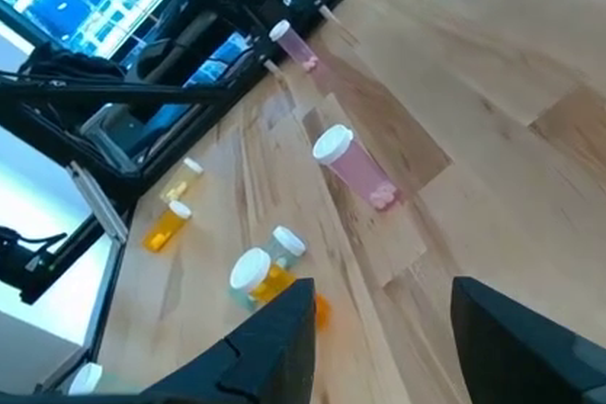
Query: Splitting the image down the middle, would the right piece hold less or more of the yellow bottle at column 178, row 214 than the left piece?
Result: less
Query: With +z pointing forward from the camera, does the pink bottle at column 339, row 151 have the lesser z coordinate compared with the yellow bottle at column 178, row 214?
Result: yes
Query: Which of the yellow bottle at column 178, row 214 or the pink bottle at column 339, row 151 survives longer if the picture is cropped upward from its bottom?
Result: the pink bottle
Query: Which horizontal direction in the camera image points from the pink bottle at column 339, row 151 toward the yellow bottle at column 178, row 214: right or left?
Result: left
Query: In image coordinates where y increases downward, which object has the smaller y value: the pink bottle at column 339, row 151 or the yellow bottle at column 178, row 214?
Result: the pink bottle
